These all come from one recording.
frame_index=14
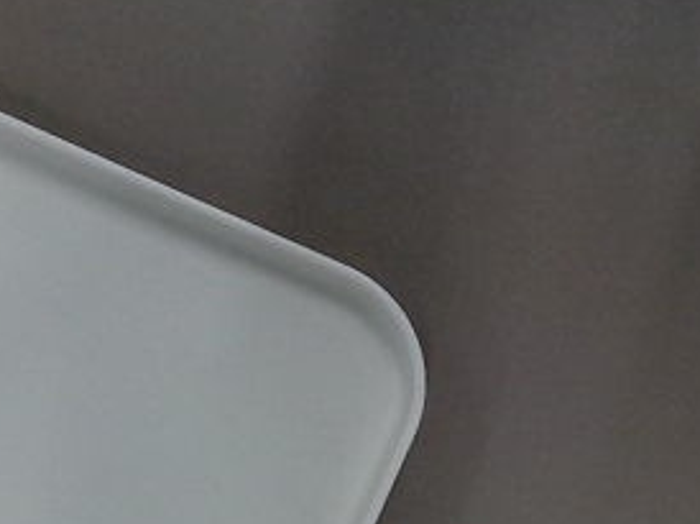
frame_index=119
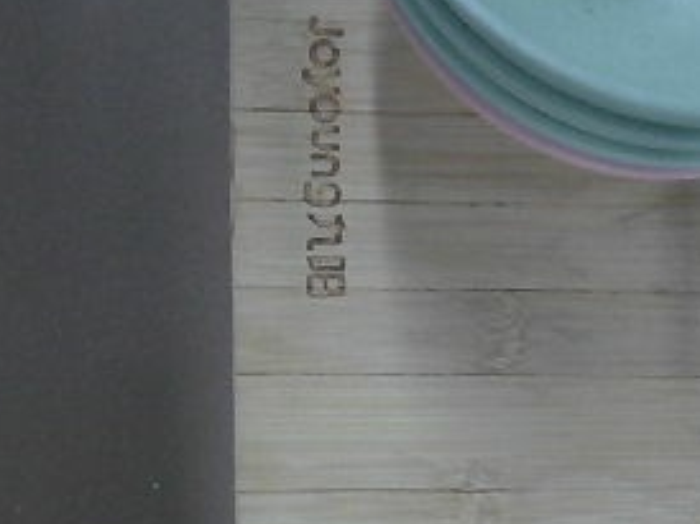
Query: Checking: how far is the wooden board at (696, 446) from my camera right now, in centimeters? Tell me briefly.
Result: Measured from the camera, the wooden board at (696, 446) is 30.5 cm away.
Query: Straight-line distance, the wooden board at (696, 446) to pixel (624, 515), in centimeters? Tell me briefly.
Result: The actual distance between the wooden board at (696, 446) and pixel (624, 515) is close to 2.7 cm.
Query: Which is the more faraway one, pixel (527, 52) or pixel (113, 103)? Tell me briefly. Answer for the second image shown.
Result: From the camera's viewpoint, the farther of pixel (527, 52) and pixel (113, 103) is pixel (113, 103).
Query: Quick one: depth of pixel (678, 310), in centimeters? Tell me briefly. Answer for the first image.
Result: Relative to the camera, pixel (678, 310) sits at a depth of 32.5 cm.
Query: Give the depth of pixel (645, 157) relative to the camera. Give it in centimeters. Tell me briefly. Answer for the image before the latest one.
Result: In camera coordinates, pixel (645, 157) has a depth of 33.0 cm.
